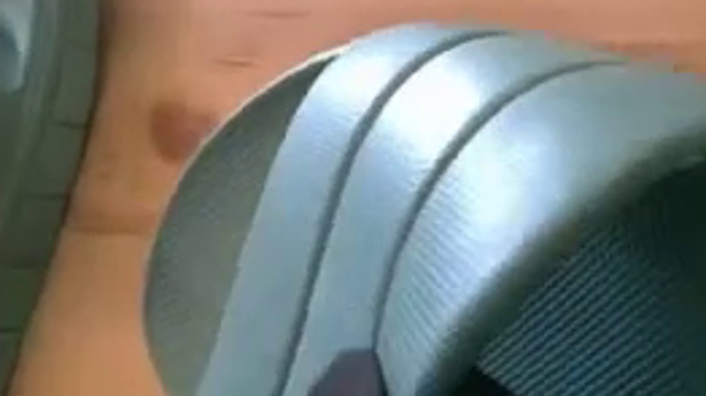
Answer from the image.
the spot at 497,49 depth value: 5 in.
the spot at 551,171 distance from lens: 4 in.
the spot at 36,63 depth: 11 in.
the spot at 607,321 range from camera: 5 in.
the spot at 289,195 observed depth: 5 in.
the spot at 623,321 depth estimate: 5 in.
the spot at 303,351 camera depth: 4 in.
